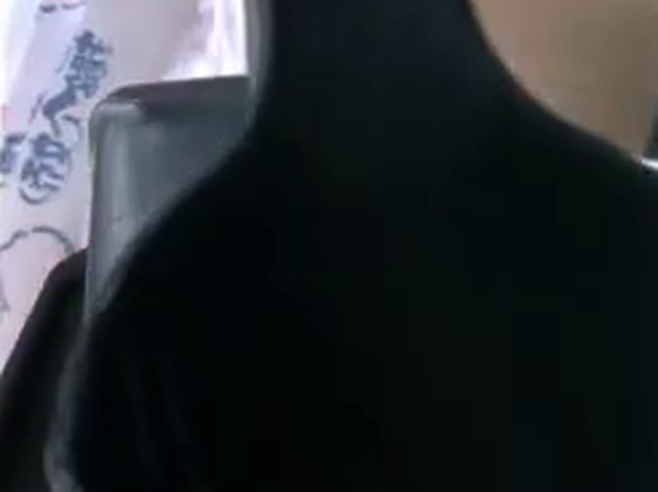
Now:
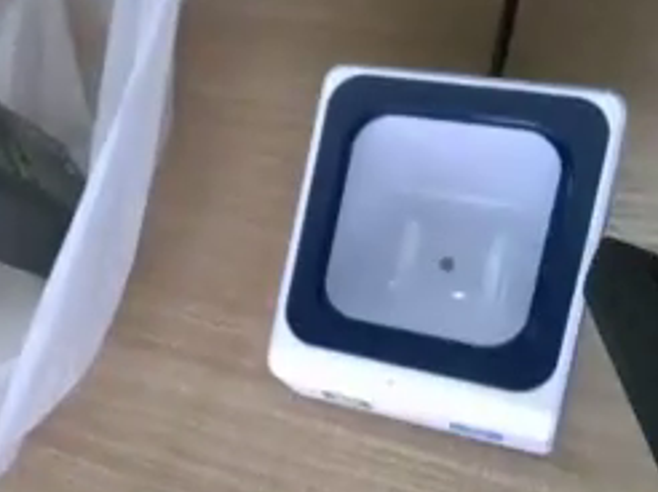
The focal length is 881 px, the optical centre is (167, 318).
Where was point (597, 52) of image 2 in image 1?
out of view
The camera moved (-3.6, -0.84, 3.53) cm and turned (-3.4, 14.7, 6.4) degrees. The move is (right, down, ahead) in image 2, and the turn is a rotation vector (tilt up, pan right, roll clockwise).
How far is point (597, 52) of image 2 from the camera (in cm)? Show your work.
In image 1: out of view, so can't triangulate
Depth ≈ 32.4 cm
